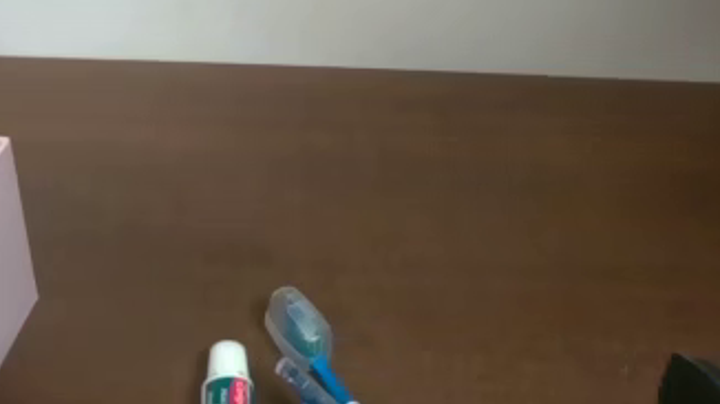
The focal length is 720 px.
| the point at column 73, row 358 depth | 31.7 cm |
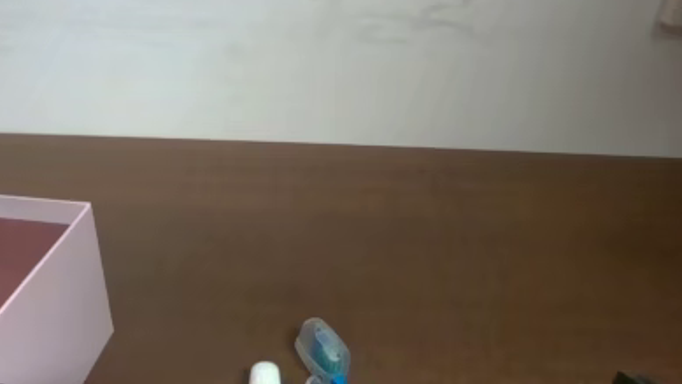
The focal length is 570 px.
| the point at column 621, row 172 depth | 61.6 cm |
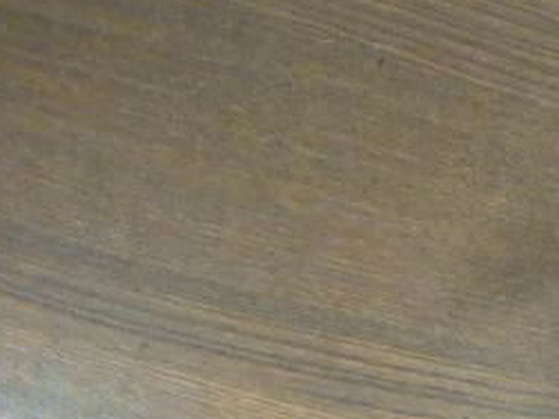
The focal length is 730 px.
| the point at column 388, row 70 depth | 36.2 cm |
